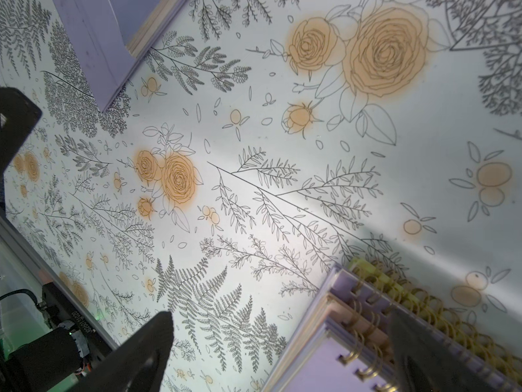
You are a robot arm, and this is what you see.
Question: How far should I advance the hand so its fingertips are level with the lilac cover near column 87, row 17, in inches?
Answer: Around 7.4 in to go.

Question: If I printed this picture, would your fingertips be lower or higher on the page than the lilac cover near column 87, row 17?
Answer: In the picture, the fingertips appear lower than the lilac cover near column 87, row 17.

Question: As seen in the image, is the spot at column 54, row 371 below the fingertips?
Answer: Yes.

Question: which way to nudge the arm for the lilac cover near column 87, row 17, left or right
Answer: Hmm, left.

